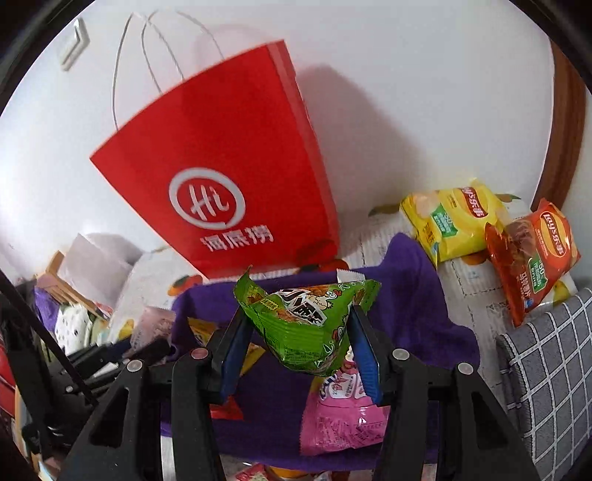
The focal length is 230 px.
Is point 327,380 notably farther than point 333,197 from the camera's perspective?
No

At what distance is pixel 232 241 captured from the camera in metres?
0.270

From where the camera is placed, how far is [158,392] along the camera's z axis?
5.9 cm

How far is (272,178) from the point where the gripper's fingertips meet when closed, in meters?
0.127

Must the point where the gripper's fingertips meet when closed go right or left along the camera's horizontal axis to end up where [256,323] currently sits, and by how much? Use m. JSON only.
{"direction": "left", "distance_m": 0.022}

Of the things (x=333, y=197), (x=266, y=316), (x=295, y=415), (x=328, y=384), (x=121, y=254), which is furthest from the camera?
(x=121, y=254)

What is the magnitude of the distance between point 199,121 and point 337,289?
0.161 meters

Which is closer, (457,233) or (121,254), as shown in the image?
(457,233)

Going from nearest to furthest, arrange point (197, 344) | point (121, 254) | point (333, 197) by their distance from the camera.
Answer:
point (197, 344), point (333, 197), point (121, 254)

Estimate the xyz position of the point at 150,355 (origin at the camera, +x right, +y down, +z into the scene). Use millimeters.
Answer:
(-125, 85, 145)

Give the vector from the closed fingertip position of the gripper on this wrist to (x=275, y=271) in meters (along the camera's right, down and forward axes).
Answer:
(-0.038, -0.010, 0.197)

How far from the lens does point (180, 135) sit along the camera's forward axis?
0.504 feet

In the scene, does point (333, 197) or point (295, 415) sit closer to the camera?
point (295, 415)

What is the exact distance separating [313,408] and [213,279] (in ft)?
0.869

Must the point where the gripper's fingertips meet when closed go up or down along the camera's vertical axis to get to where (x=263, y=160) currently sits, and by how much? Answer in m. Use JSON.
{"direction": "up", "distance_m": 0.115}

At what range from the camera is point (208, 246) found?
0.283m

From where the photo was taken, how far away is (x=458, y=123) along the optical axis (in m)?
0.234

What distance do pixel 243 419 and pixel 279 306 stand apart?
194 mm

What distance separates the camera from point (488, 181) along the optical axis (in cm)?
29.6

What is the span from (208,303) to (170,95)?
263 millimetres

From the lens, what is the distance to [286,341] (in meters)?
0.089

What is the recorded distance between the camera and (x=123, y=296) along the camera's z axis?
406 millimetres

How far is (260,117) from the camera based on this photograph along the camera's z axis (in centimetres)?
14.9

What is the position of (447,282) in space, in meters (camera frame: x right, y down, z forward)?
(0.185, 0.037, 0.243)

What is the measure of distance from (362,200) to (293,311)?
299 mm

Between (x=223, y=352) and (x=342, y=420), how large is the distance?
0.443 ft

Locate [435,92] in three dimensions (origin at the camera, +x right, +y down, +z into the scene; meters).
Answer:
(0.180, -0.214, 0.208)
